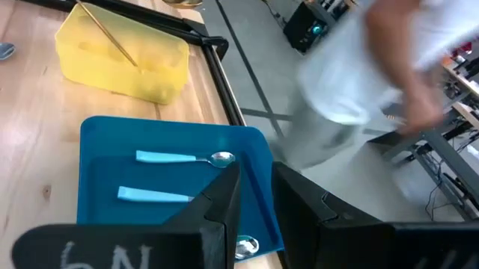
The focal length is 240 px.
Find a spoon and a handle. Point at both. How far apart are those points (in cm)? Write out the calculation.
Spoon: pixel (221, 158), depth ≈ 39.3 cm
Handle: pixel (145, 157), depth ≈ 33.4 cm
Gap in the image plane ≈ 10.1 cm
Depth gap = 39.3 - 33.4 = 5.9 cm
Straight-line distance = sqrt(gap in the image plane^2 + depth gap^2) = sqrt(10.1^2 + 5.9^2) = 11.7 cm
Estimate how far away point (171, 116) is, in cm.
42.2
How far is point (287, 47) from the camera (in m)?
3.274
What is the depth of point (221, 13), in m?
2.985
